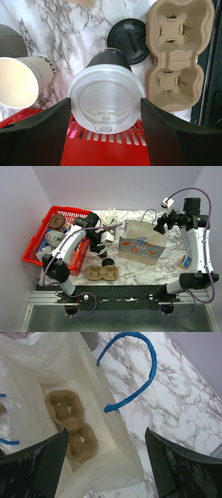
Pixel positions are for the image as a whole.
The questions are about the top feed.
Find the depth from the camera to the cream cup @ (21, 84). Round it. The cream cup @ (21, 84) sits about 9in away.
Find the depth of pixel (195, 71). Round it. Pixel (195, 71) sits about 10in away.
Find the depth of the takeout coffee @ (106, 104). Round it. The takeout coffee @ (106, 104) sits about 6in away.
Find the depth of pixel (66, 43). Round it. Pixel (66, 43) sits about 12in away.
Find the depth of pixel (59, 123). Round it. Pixel (59, 123) sits about 4in away.
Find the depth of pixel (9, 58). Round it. Pixel (9, 58) sits about 8in away.
